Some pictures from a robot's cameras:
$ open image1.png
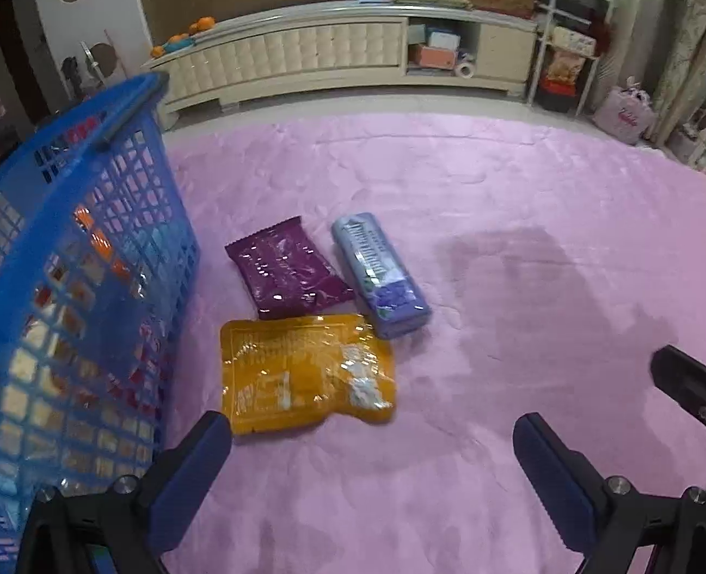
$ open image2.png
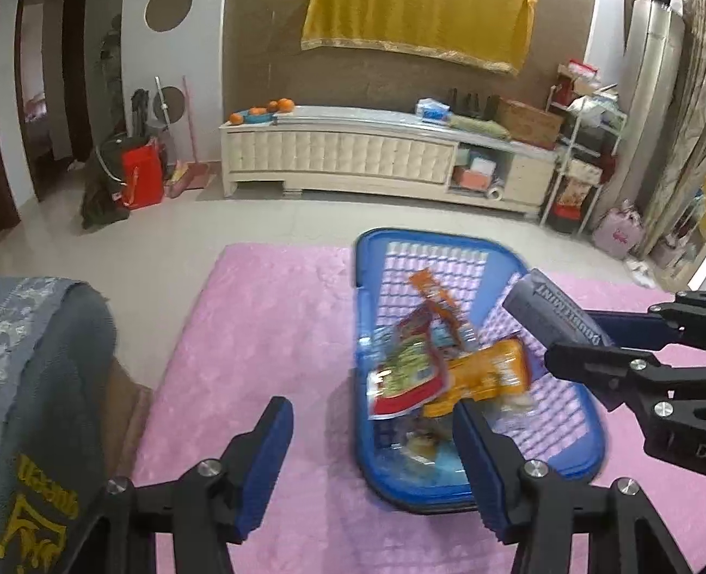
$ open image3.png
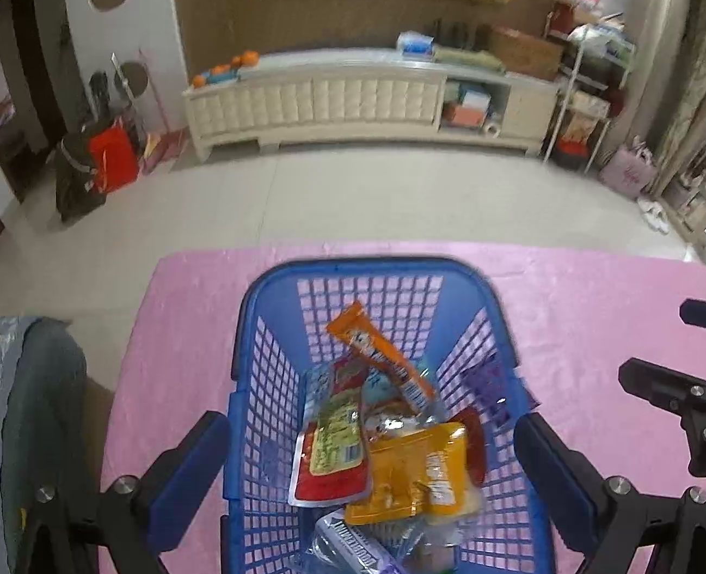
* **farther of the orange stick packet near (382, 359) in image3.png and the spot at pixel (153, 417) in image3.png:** The spot at pixel (153, 417) in image3.png
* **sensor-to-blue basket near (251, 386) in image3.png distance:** 19 centimeters
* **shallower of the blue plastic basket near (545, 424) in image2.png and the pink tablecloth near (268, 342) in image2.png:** The blue plastic basket
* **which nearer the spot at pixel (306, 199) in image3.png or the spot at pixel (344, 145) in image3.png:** The spot at pixel (306, 199) in image3.png
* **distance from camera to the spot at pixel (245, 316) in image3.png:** 21 centimeters
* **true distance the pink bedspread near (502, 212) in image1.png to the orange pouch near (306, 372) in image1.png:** 18 centimeters
